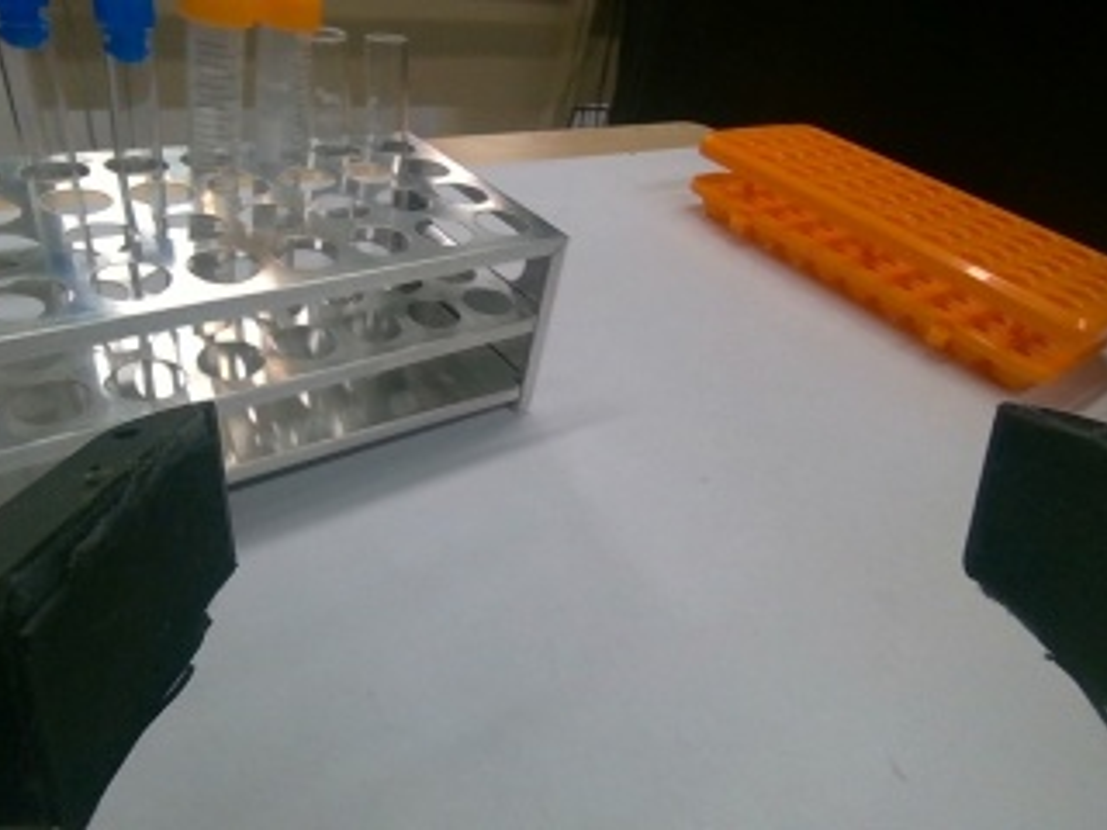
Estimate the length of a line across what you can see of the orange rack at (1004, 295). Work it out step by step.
Real span ≈ 23.6 cm
Edge pixels: (727, 173), (1105, 343)
Span in pixels = √((1105 − 727)² + (343 − 173)²) = 414 px
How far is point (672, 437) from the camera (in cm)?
29.8
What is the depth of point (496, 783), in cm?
17.8
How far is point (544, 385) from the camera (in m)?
0.311
